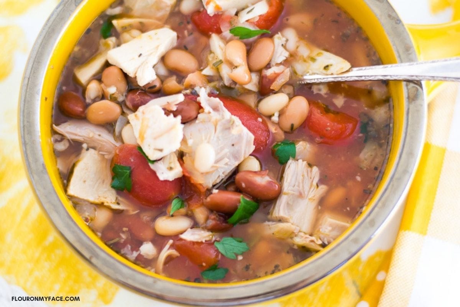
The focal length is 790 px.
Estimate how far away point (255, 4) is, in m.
0.288
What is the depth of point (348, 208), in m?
0.276
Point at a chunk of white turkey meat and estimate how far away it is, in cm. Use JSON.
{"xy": [217, 138], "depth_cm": 27.5}
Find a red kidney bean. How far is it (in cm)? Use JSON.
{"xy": [258, 184], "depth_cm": 26.6}
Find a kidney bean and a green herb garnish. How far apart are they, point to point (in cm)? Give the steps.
Kidney bean: at (223, 201), depth ≈ 26.6 cm
Green herb garnish: at (246, 32), depth ≈ 28.5 cm
Difference across the image ≈ 6.1 cm
Depth difference = 28.5 - 26.6 = 1.9 cm
Straight-line distance = √(difference across the image² + depth difference²) = √(6.1² + 1.9²) = 6.4 cm
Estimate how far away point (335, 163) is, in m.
0.280
